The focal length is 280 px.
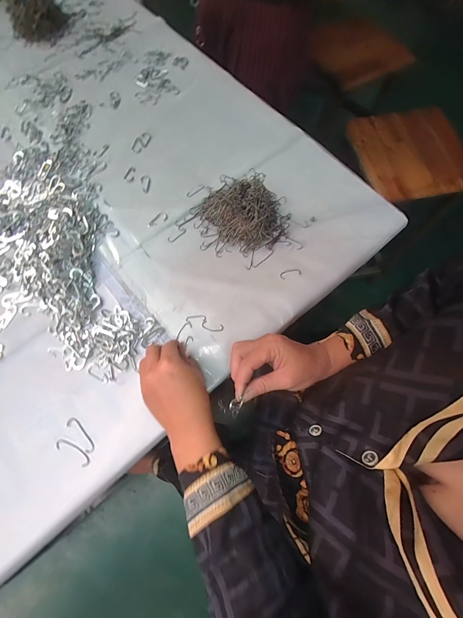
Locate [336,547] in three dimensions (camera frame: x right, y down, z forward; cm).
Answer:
(8.5, 19.2, 22.1)

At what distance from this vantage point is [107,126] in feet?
1.838

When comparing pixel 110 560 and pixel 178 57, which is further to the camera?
pixel 110 560

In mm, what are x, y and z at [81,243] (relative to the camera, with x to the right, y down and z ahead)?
(-246, -107, 451)

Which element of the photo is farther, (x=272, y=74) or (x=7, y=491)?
(x=272, y=74)

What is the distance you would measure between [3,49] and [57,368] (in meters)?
0.774

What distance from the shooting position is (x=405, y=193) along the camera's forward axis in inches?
28.49

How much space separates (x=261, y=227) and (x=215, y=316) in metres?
0.163

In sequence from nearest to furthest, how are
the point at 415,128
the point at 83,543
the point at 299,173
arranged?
the point at 299,173
the point at 415,128
the point at 83,543

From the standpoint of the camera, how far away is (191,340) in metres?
0.416

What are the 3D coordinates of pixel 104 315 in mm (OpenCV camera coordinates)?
(-197, 9, 427)

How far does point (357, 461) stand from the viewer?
0.241 meters

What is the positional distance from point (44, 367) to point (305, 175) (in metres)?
0.565

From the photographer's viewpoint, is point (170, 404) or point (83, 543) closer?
point (170, 404)

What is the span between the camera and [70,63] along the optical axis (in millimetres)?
614

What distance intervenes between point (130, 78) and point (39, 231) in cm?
40.8

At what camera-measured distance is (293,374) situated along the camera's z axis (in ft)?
1.012

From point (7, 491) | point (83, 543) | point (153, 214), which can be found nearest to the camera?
point (7, 491)

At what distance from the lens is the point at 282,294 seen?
1.449 feet

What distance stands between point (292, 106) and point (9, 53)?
691mm

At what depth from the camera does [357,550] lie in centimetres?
21.4

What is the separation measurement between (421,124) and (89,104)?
2.831ft

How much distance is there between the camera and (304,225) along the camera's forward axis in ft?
1.586
